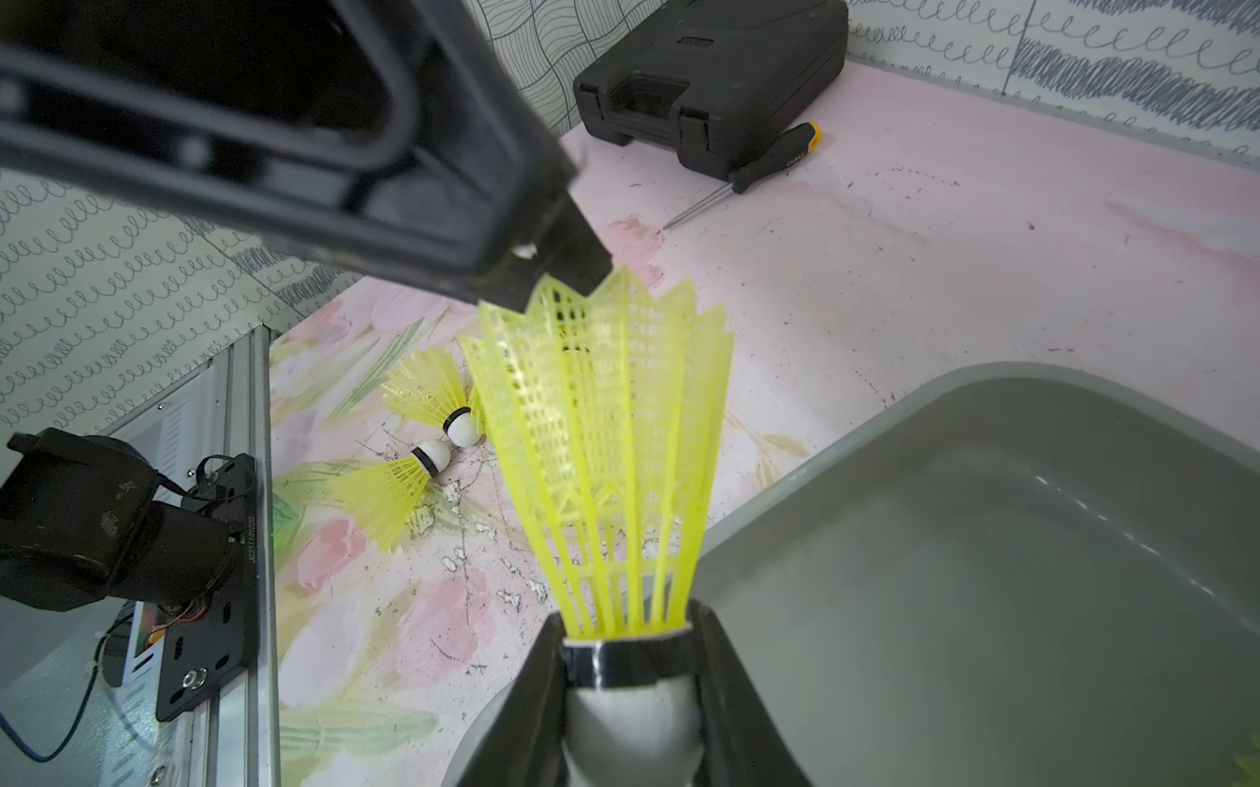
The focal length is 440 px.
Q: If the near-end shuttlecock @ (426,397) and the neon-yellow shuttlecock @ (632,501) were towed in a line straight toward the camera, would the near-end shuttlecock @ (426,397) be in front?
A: no
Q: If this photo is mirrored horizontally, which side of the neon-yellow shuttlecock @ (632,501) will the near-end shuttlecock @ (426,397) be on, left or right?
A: right
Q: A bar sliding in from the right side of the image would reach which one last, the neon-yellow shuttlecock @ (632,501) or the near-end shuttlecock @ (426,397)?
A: the near-end shuttlecock
